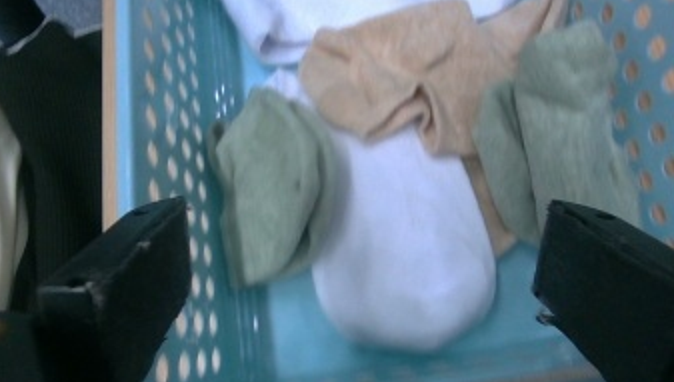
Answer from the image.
**Question:** What's the distance from my viewpoint to the white sock @ [407, 257]? Report lengths in cm.
**Answer:** Around 18.5 cm.

**Question:** The green sock @ [277, 181] and the tan sock @ [417, 73]: distance? Report lengths in cm.
**Answer:** I get 8.8 cm.

**Question:** Give the depth of the green sock @ [277, 181] relative to the camera. Report lengths in cm.
**Answer:** Roughly 18.5 cm.

**Question:** What's the 3D distance the white sock @ [407, 257] to the surface at [23, 207]? Report lengths in cm.
**Answer:** I get 21.6 cm.

